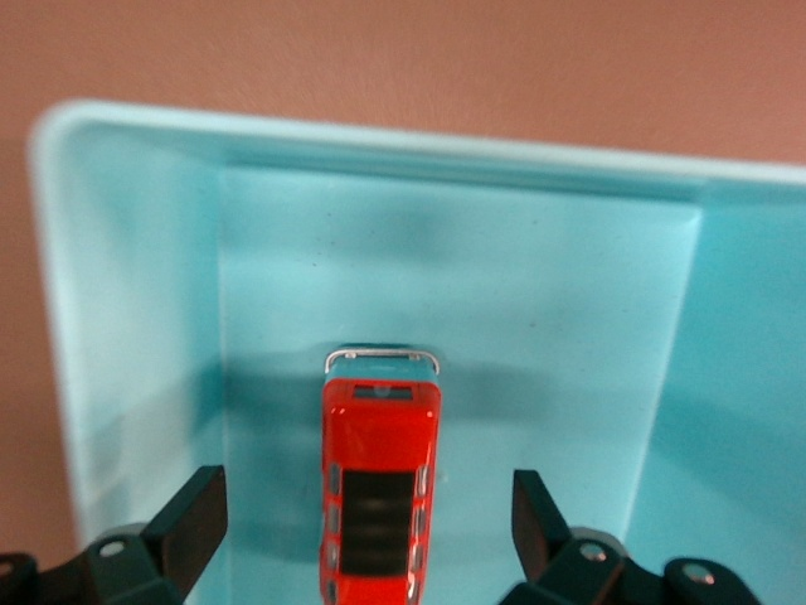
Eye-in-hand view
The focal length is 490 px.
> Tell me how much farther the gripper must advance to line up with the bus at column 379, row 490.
approx. 0.8 inches
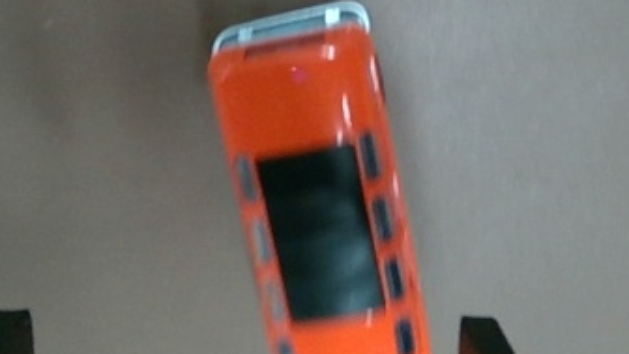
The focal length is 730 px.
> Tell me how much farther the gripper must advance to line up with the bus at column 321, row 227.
approx. 1.1 inches
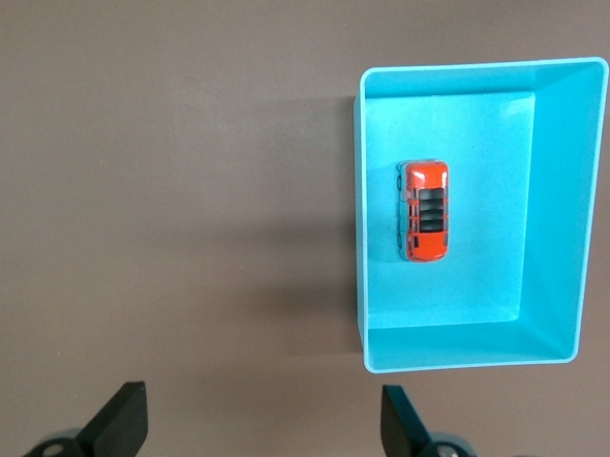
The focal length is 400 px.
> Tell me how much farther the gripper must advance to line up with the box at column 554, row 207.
approx. 11.9 inches
